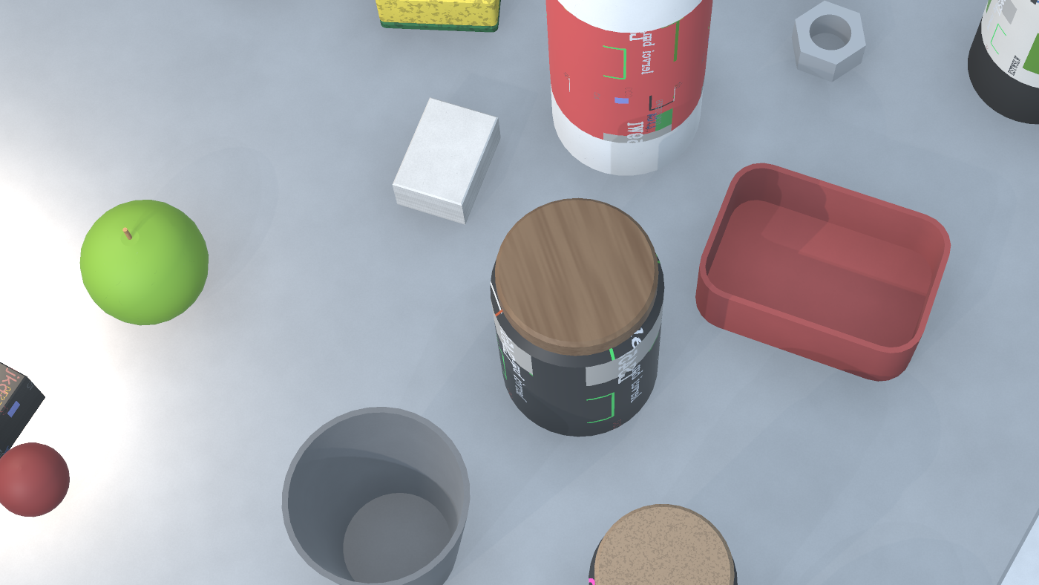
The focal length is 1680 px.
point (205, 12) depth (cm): 103.9
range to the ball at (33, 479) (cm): 88.3
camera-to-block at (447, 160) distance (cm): 96.0
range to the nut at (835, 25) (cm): 100.3
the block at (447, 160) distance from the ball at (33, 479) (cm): 28.7
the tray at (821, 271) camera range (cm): 94.8
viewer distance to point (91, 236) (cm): 91.7
